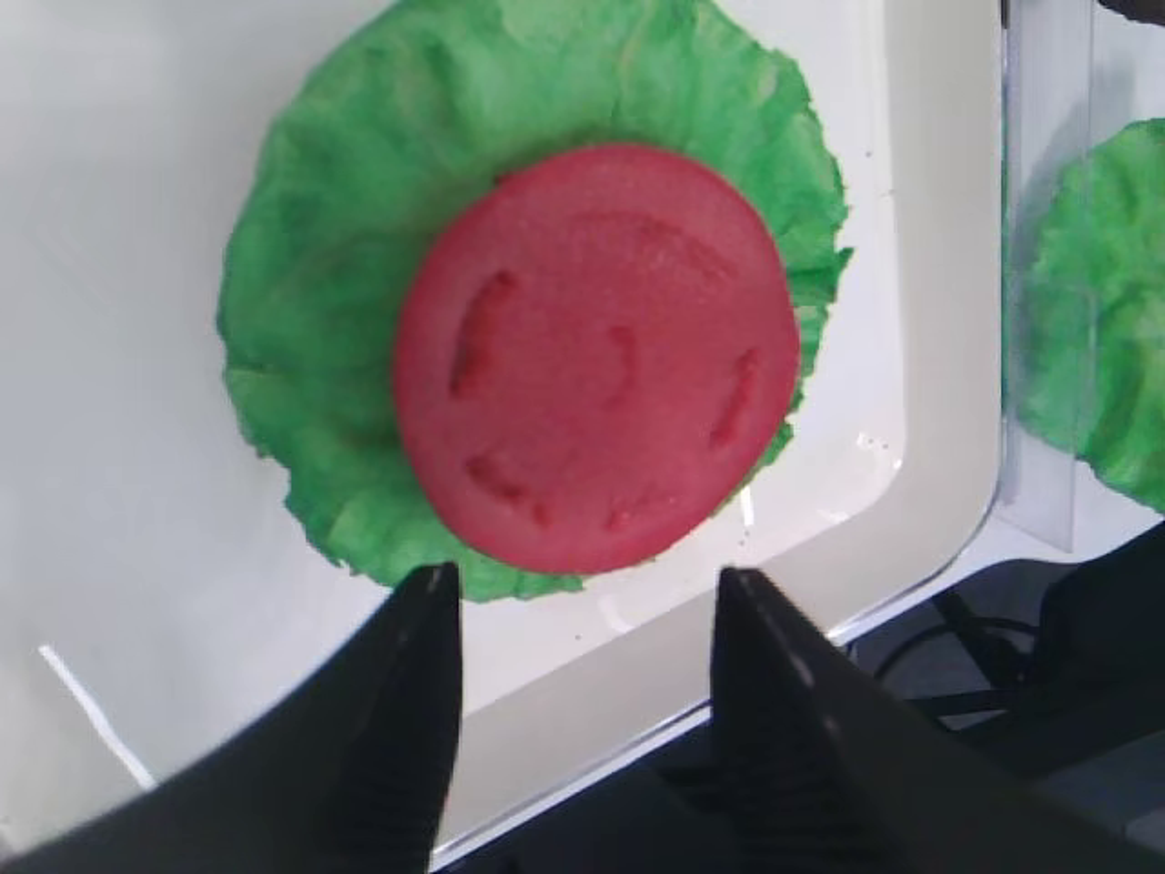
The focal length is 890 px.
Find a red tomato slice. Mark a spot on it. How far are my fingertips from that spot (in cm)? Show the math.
Where the fingertips would meet: at (592, 602), depth ~ 12.1 cm
Red tomato slice: at (599, 355), depth ~ 15.7 cm
Ahead = object depth - fingertip depth = 15.7 - 12.1 = 3.6 cm
Right of the fingertips ~ 0.2 cm
Down from the fingertips ~ -3.5 cm
Distance = sqrt(ahead**2 + right**2 + down**2) = sqrt(3.6**2 + 0.2**2 + (-3.5)**2) = 5.0 cm
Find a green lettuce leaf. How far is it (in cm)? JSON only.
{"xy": [344, 239], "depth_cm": 14.3}
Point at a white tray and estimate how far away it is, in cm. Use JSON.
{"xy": [144, 365], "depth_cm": 15.7}
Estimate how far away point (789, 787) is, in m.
0.085
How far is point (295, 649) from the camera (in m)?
0.189
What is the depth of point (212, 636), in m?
0.181
